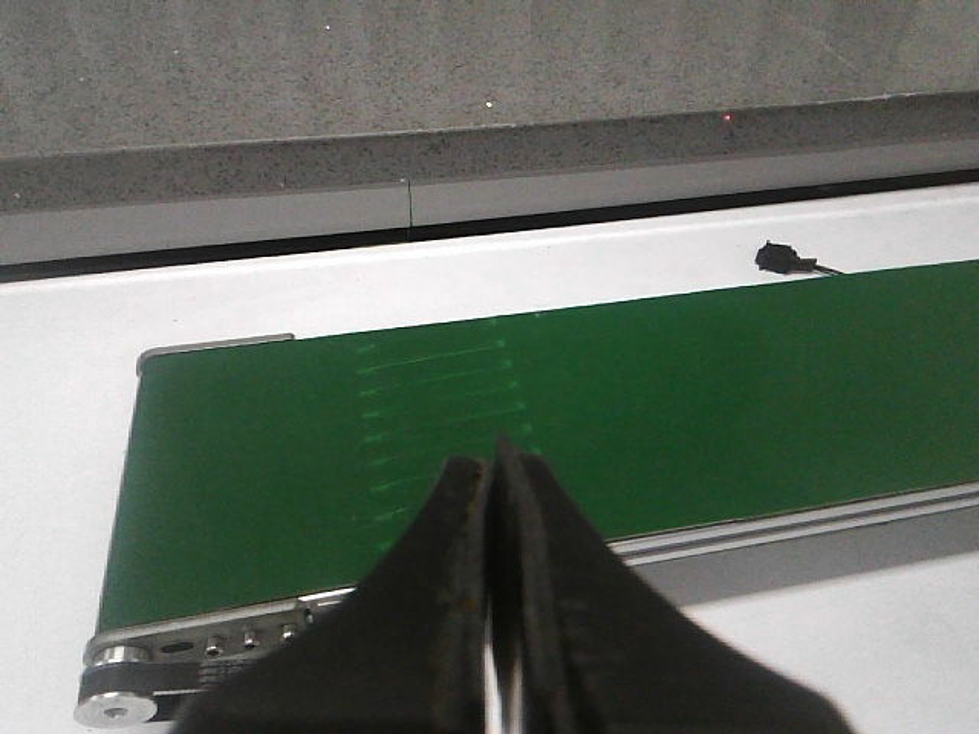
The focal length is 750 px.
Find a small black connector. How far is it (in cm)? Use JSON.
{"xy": [776, 259], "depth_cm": 56.6}
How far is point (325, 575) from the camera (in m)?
0.305
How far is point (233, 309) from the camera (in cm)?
52.1
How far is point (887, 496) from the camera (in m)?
0.342
